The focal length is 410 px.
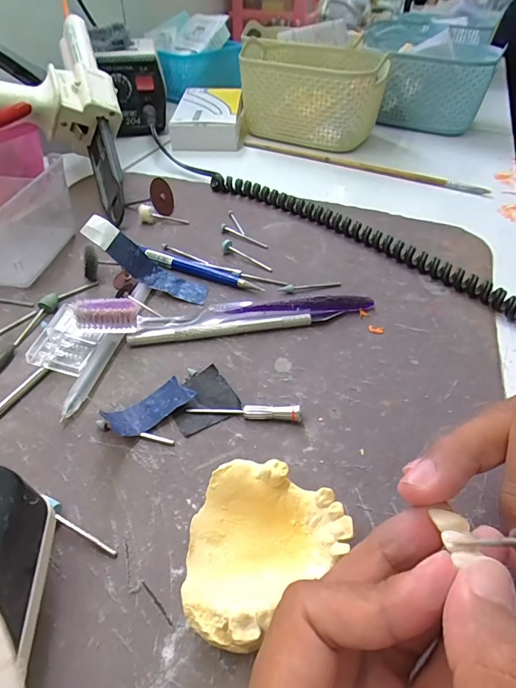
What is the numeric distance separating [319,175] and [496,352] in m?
0.308

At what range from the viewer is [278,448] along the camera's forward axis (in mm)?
205

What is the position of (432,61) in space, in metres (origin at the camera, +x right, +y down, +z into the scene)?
(0.203, -0.329, 0.480)

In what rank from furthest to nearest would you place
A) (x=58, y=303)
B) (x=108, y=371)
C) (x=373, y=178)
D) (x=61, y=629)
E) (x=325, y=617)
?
(x=373, y=178), (x=58, y=303), (x=108, y=371), (x=61, y=629), (x=325, y=617)

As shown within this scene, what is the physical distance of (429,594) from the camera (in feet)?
0.340

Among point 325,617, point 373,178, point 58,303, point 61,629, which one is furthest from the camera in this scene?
point 373,178

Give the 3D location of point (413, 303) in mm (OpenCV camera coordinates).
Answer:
(109, -28, 289)

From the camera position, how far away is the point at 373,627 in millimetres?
102

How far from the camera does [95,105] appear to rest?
361 mm

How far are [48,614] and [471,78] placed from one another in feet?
2.017

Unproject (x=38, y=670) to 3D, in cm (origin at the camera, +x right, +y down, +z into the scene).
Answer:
(-7.6, 11.3, 14.3)

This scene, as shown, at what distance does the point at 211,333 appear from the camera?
257mm

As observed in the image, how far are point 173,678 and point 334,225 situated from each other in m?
0.320

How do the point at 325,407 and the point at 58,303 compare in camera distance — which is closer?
the point at 325,407

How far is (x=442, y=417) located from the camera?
219 mm

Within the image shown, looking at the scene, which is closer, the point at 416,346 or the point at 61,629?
the point at 61,629

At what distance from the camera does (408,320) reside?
275 millimetres

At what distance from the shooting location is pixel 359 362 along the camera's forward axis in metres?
0.247

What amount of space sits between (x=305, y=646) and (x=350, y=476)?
3.88 inches

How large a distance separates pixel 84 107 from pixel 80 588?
370 mm

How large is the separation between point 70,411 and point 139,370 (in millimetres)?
43

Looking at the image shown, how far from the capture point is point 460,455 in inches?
5.09

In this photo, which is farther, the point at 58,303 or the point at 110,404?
the point at 58,303
